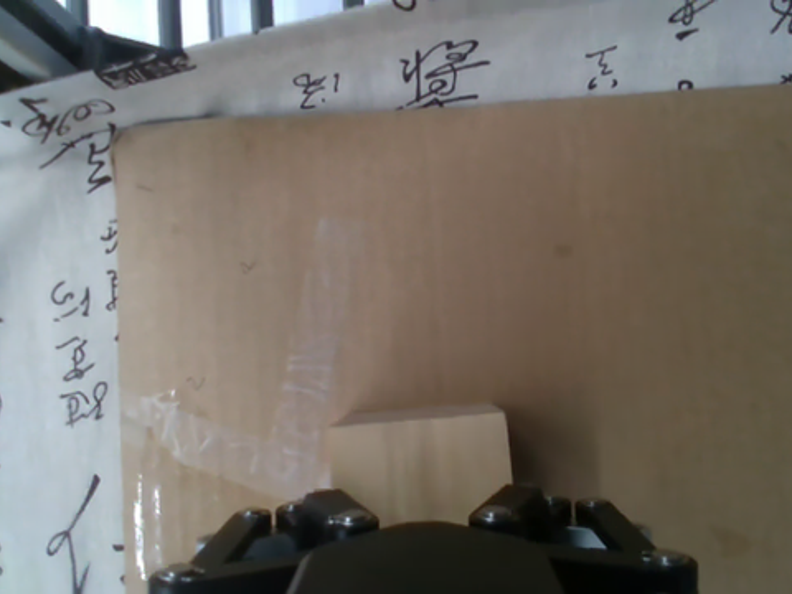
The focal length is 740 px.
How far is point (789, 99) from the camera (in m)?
0.314
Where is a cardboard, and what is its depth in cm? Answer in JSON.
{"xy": [649, 297], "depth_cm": 30.3}
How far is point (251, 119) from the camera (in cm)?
30.9
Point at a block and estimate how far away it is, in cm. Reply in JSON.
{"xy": [419, 449], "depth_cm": 20.5}
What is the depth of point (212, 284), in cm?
30.1
